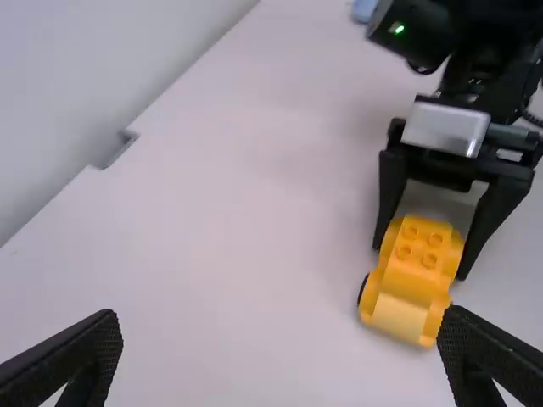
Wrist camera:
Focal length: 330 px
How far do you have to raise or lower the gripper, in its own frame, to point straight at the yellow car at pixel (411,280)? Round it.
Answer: down by 0.07 meters
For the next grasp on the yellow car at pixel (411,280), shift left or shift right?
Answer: right
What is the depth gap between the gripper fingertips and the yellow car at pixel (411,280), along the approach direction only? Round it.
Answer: approximately 0.10 meters
